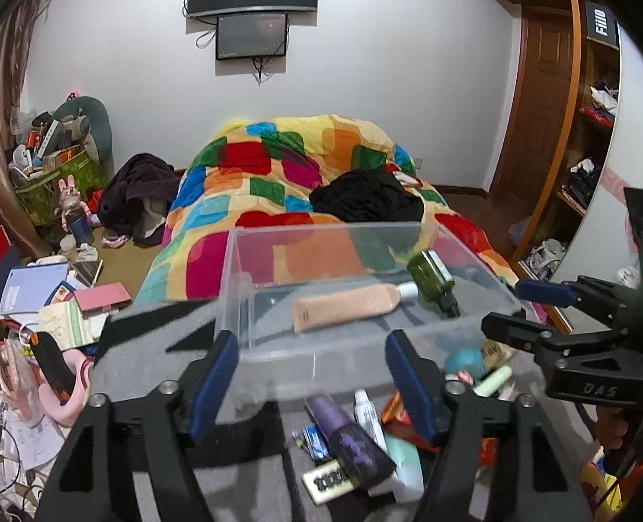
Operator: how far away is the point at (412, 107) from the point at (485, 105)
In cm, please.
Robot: About 74.6 cm apart.
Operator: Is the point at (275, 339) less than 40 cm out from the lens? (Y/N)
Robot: Y
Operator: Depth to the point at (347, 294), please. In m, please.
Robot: It's 0.280 m away.
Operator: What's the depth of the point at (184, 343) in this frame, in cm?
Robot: It's about 21.7 cm away.
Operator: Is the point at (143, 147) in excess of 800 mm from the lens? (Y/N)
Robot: Y
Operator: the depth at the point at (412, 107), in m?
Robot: I'd say 1.597 m.
